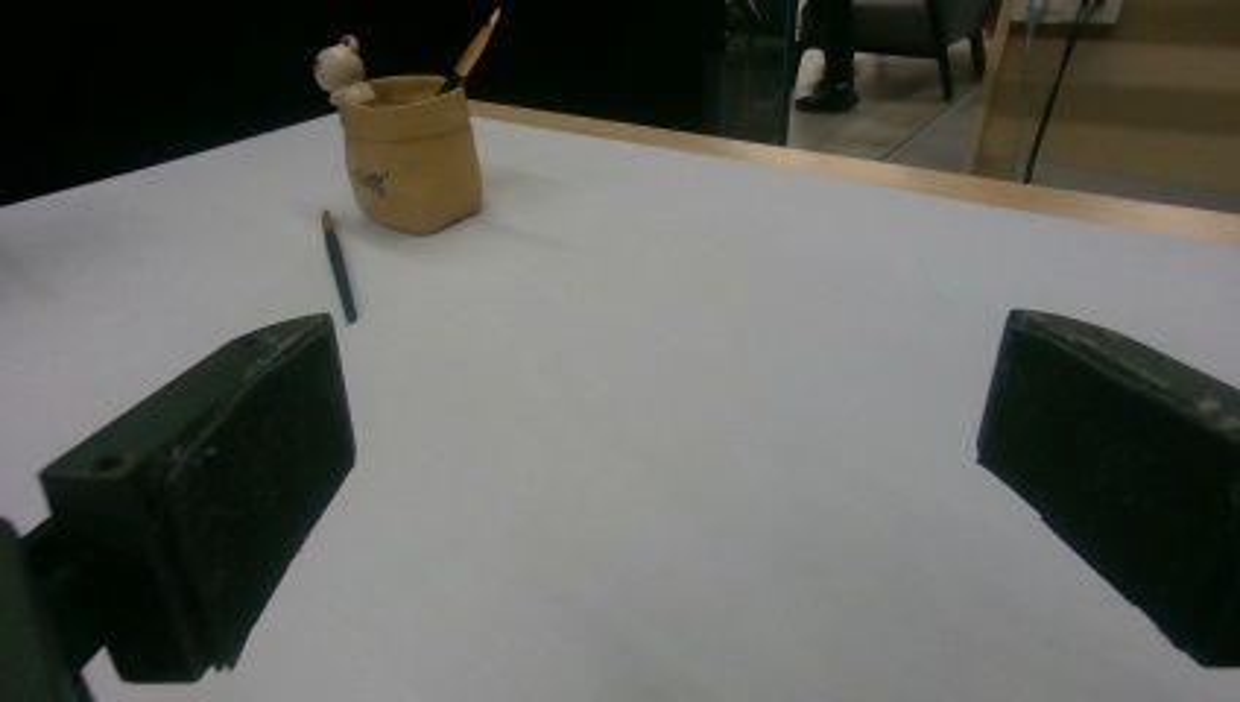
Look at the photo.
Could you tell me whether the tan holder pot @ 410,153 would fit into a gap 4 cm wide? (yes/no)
no
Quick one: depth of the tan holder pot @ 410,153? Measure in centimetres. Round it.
36 cm
